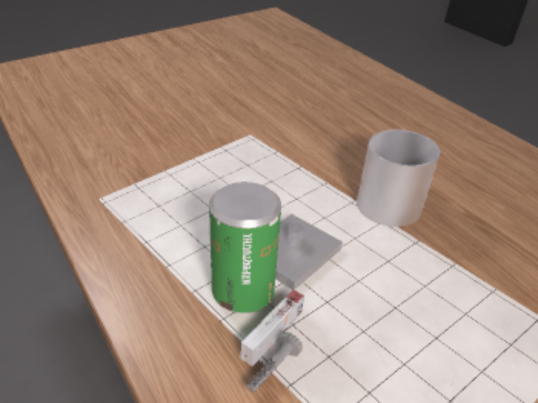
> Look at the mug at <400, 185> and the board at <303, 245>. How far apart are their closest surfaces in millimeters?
68
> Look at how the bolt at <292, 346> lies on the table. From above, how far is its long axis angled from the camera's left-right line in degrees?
54
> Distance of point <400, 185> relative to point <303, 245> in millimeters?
129
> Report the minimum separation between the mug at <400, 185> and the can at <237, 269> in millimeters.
165
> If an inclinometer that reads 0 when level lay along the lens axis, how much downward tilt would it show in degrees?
37
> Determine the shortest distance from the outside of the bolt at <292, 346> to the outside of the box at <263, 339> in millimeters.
5
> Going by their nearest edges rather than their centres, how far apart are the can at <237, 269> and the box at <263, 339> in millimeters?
18
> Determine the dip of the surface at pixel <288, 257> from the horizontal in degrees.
0
